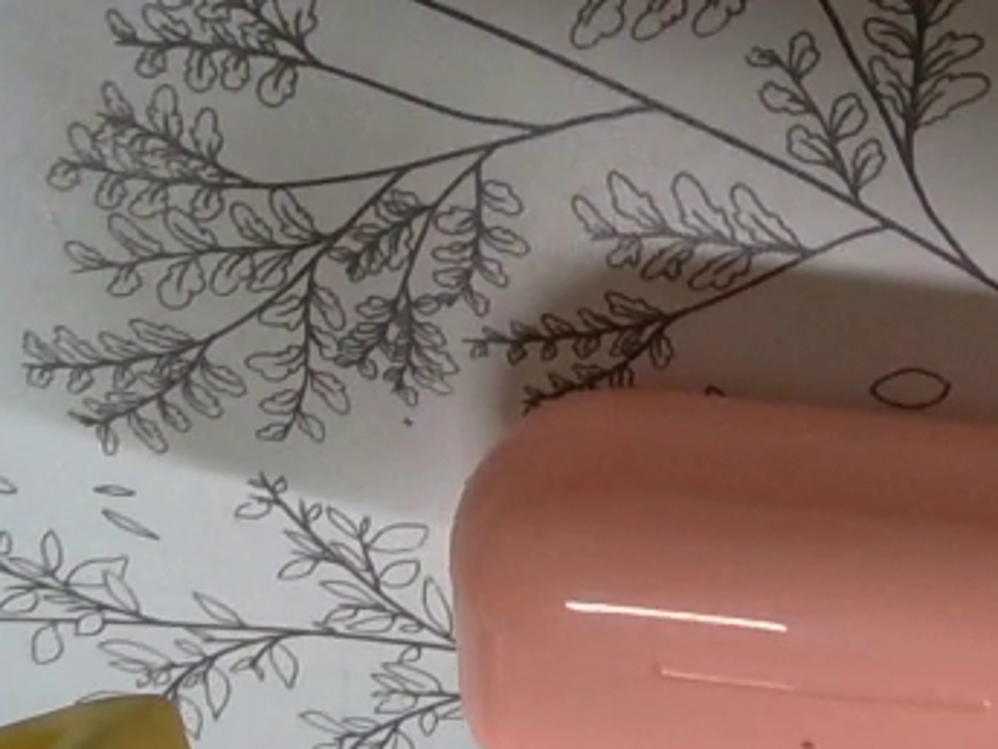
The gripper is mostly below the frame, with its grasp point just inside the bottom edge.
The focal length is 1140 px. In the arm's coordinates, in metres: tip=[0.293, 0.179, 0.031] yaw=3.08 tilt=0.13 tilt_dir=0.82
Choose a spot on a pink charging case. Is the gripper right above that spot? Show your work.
Pink charging case: pixel (819, 616)
Going straight down, the gripper lands at: (681, 741)
Gap right in the picture: about 0.010 m
Gap up in the picture: about 0.017 m
Picture right, in the arm's axes = (cos(yaw), sin(yaw)) = (cos(3.08), sin(3.08)) = (-0.998, 0.062)
Picture up, in the arm's axes = (-sin(yaw), cos(yaw)) = (-0.062, -0.998)
Move = gap right * picture right + gap up * picture up = 0.010 * (-0.998, 0.062) + 0.017 * (-0.062, -0.998) = (-0.011, -0.016) m
Target = tip + move = (0.293, 0.179) + (-0.011, -0.016) = (0.282, 0.163) m
Length of the move = sqrt((-0.011)^2 + (-0.016)^2) = 0.019 m
Lined up (within 0.02 m)? 0.019 < 0.02, so yes
